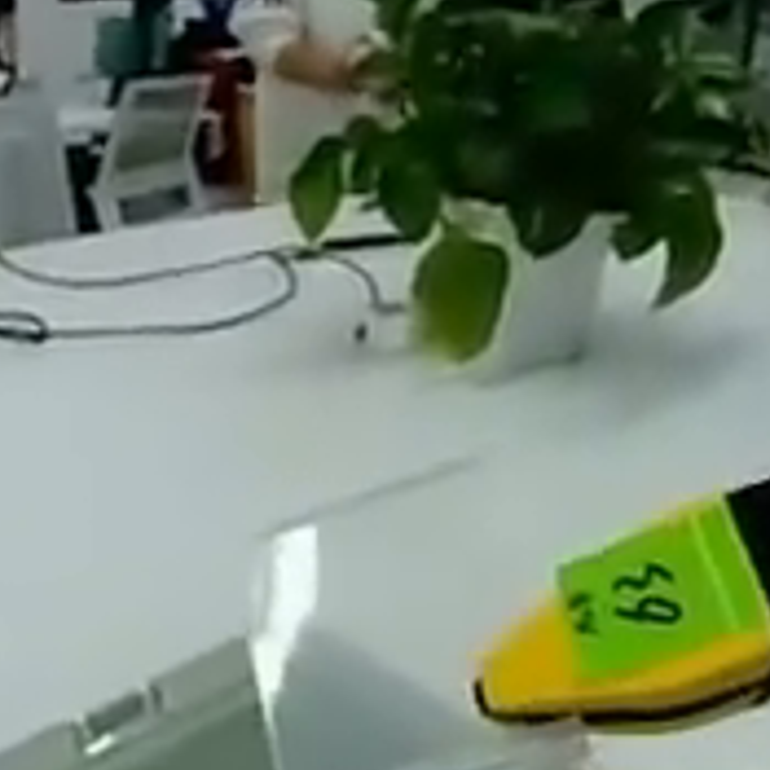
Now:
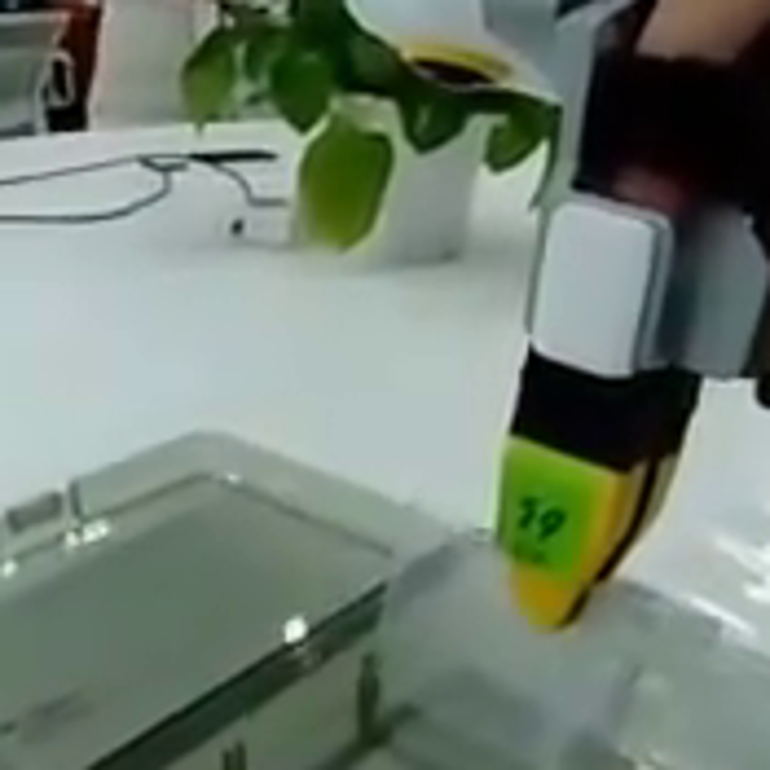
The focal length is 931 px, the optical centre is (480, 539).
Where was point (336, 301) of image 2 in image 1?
[455, 419]
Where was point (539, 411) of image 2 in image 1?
moved
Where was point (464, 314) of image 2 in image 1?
[583, 430]
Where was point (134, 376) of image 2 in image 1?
[239, 524]
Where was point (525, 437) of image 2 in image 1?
moved
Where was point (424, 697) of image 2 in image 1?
out of view
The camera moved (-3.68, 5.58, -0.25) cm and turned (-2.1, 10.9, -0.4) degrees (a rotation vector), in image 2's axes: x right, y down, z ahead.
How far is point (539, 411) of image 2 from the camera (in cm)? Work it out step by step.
Match in image 1: it moved, so can't triangulate
Depth ≈ 18.2 cm
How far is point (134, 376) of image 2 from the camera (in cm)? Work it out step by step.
Match in image 1: (239, 524)
Lens distortion: too large to triangulate
Depth ≈ 43.6 cm
